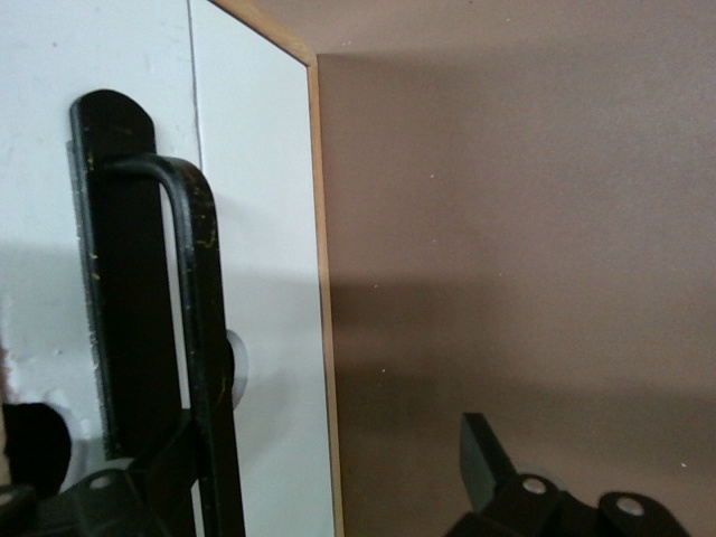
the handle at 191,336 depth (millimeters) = 129
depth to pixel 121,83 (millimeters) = 141
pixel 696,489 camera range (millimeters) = 226
